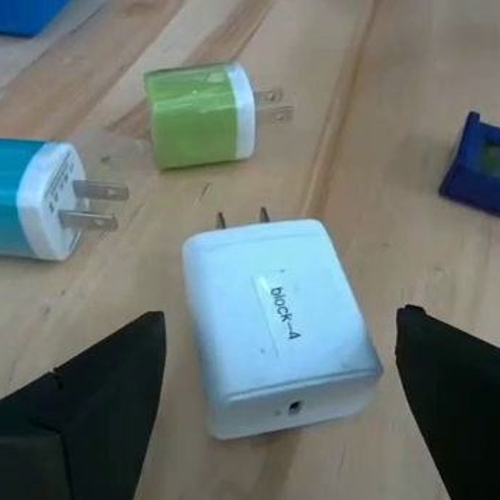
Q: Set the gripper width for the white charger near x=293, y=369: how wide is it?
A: roughly 37 millimeters
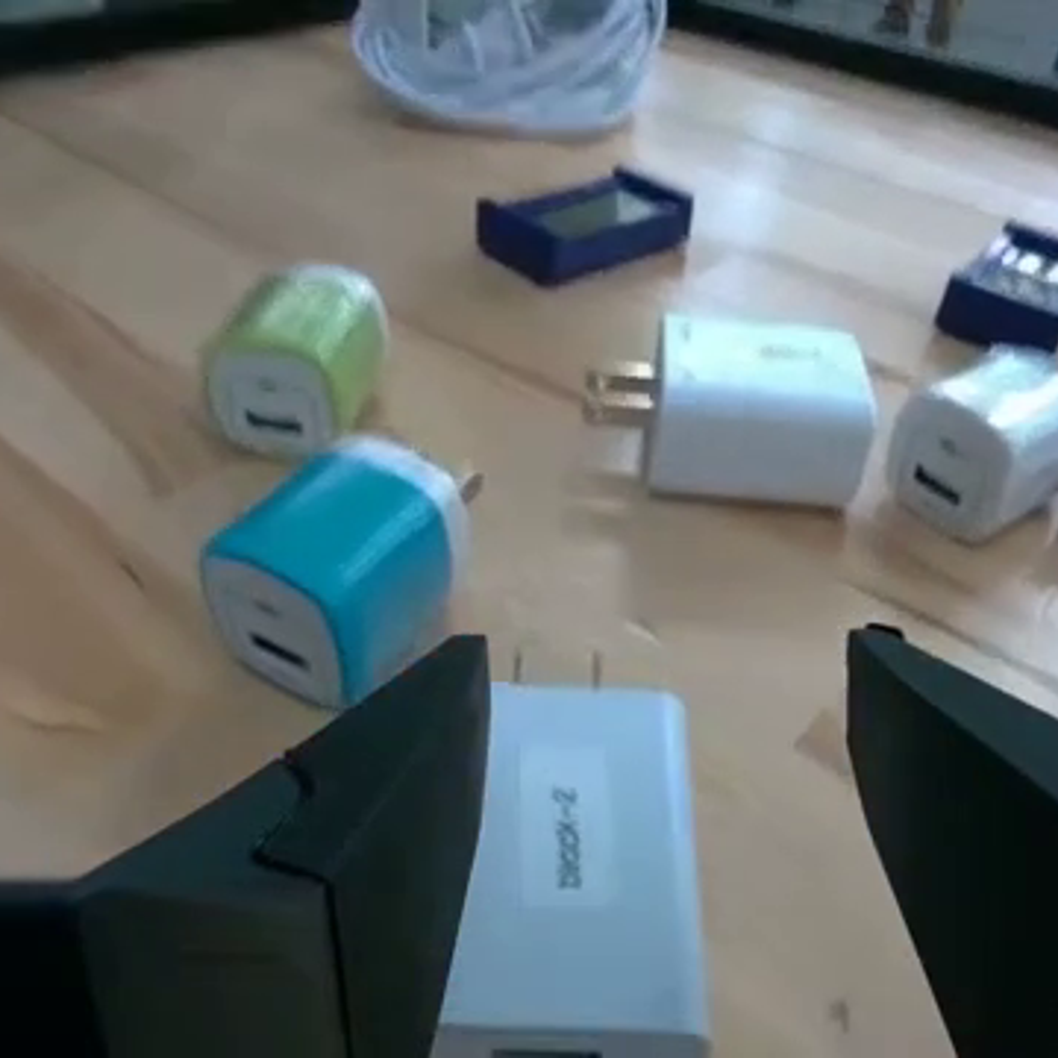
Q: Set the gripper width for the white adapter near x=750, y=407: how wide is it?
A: roughly 39 millimeters
